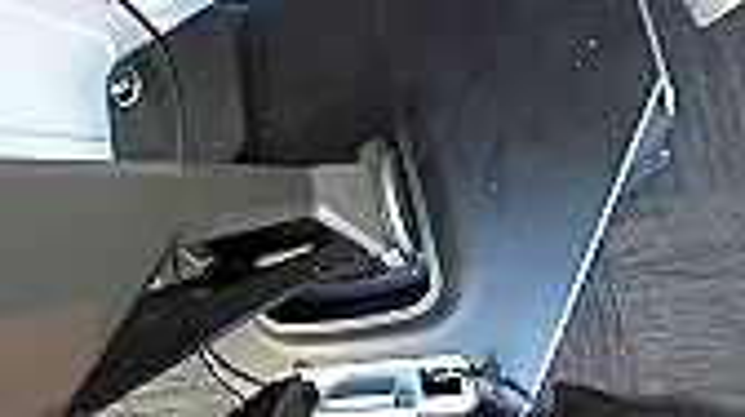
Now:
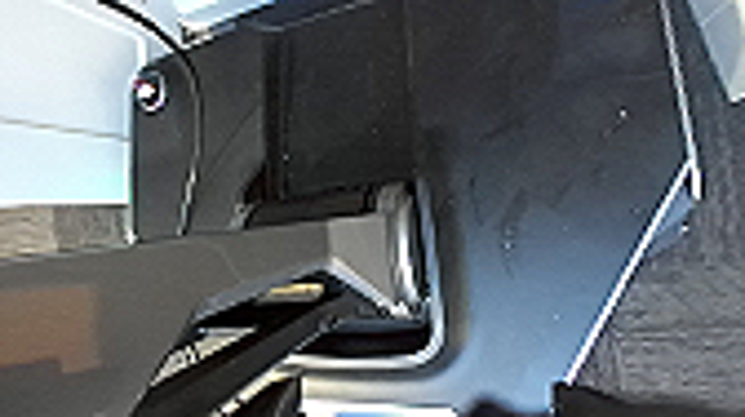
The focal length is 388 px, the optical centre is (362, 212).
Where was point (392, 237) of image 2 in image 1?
[379, 191]
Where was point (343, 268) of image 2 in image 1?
[331, 215]
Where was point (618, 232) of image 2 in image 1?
[599, 161]
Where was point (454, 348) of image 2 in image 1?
[453, 293]
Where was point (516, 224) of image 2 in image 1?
[500, 165]
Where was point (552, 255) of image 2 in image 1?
[538, 190]
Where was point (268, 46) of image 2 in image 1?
[237, 27]
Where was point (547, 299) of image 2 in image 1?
[538, 234]
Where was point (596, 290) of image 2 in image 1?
[584, 218]
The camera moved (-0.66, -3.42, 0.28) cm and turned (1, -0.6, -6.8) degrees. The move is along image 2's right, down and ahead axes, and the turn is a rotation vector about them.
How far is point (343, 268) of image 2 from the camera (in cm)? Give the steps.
Same point in image 1: (331, 215)
Lens distortion: small
Without the rotation = (331, 215) rotated by (-1, 0.6, 6.8) degrees = (335, 218)
Shift in y = 218 − 268 = -50 px
Pixels from centre = 218 − 212 = 6 px
Depth = (focal length × move down − pixels from centre × move ahead) / shift = (388 × (-3.42) − 6 × 0.28) / (-50) = (-1326.96 − 1.68) / (-50) = -1328.64 / (-50) = 26.6 cm
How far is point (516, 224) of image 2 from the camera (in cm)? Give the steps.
Same point in image 1: (500, 165)
Lens distortion: small
Without the rotation = (500, 165) rotated by (-1, 0.6, 6.8) degrees = (509, 189)
Shift in y = 189 − 224 = -35 px
Pixels from centre = 189 − 212 = -23 px
Depth = (focal length × move down − pixels from centre × move ahead) / shift = (388 × (-3.42) − (-23) × 0.28) / (-35) = (-1326.96 − (-6.44)) / (-35) = -1320.52 / (-35) = 37.7 cm
